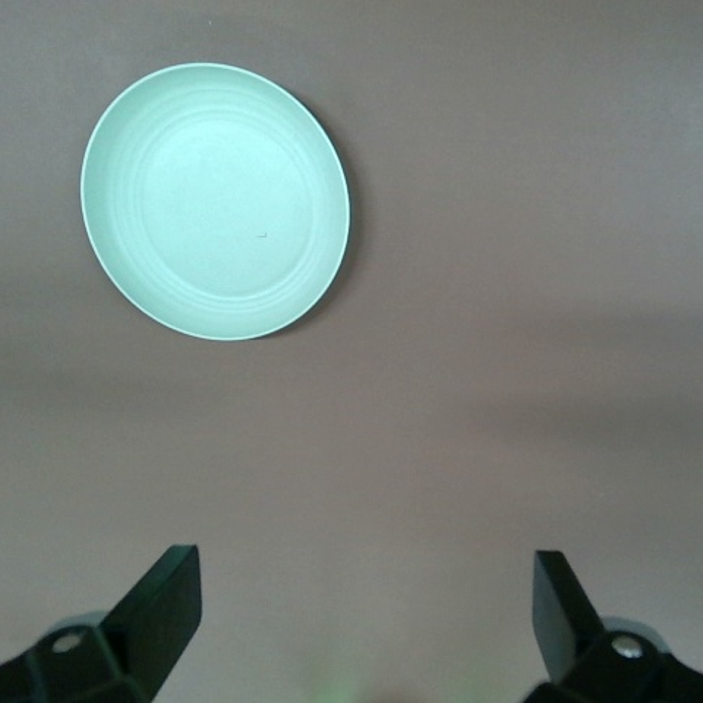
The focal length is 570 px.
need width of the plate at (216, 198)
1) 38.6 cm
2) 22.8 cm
2) 22.8 cm
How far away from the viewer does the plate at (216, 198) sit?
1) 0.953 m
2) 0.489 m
2) 0.489 m
